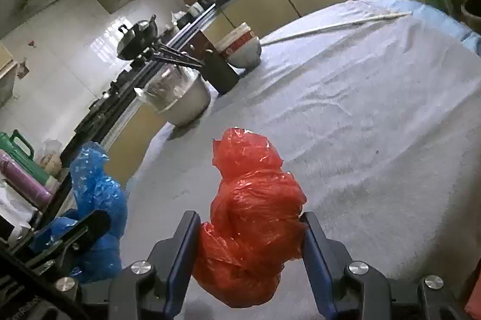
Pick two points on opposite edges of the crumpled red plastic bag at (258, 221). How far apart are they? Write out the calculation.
Actual size ≈ 4.0 cm
Endpoints: (209, 213), (305, 230)
Size in pixels = sqrt((305 - 209)^2 + (230 - 213)^2) = 97 px
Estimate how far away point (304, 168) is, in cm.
34.1
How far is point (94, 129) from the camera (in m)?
0.907
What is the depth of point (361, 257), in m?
0.212
